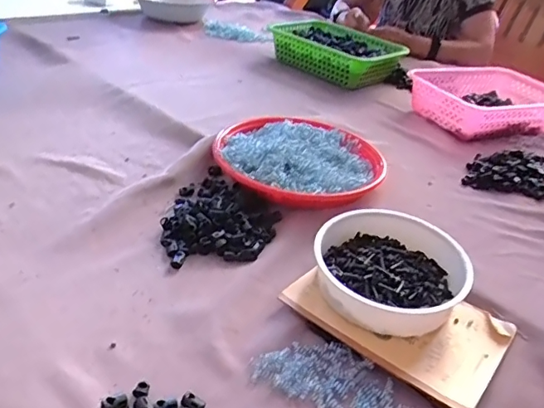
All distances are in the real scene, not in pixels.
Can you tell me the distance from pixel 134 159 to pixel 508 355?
22.01 inches

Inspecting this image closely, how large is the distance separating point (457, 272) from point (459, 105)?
459mm

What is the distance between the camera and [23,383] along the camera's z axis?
405mm

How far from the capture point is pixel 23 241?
55.3 cm

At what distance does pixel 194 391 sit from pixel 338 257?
0.222 meters

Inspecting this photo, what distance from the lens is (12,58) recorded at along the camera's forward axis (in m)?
1.021

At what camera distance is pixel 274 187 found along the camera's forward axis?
25.32 inches

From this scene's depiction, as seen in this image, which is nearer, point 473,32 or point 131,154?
point 131,154

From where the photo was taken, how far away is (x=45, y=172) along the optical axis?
26.97 inches

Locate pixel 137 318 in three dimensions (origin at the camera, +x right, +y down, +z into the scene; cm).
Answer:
(-13.4, 11.4, 48.8)

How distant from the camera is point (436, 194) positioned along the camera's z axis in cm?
73.1

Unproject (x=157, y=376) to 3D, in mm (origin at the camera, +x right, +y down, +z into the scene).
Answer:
(-100, 152, 429)

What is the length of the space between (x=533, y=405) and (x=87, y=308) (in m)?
0.434

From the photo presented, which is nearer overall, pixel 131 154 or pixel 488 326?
pixel 488 326

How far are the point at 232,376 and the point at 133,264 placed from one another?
184 mm

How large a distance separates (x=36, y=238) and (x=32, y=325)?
0.457ft

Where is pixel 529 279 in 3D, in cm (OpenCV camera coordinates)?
(31.5, 9.3, 59.8)

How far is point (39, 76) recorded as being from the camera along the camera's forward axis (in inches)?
38.44

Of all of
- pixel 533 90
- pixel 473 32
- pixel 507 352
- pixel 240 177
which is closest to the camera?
pixel 507 352

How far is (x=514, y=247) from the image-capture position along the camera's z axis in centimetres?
64.9

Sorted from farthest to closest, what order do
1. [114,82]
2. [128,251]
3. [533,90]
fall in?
[533,90], [114,82], [128,251]

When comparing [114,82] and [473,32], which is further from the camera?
[473,32]

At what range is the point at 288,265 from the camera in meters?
0.564
